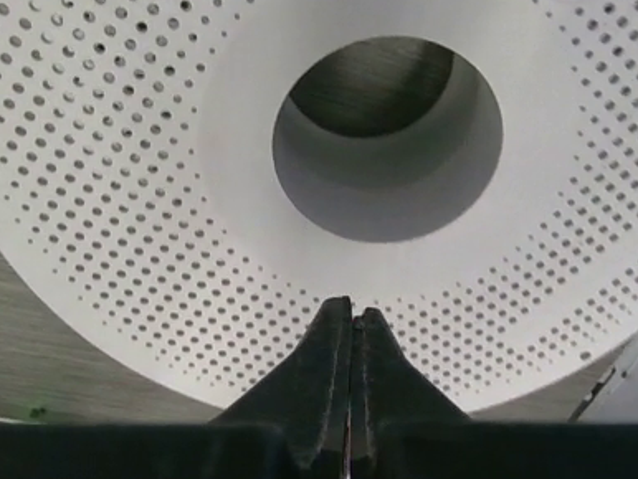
what is distance of the spot at pixel [490, 161] to the camera
Report lengths in inches. About 6.2 inches.
What depth would a depth sensor at the camera report for the spot at pixel [123, 296] in inches? Around 6.9 inches.
For the spot at pixel [103, 469] and the spot at pixel [293, 12], whose distance to the camera is larger? Probably the spot at pixel [293, 12].
Can you tell how far the spot at pixel [466, 159] is from the camera in inches? It's 6.8 inches away.
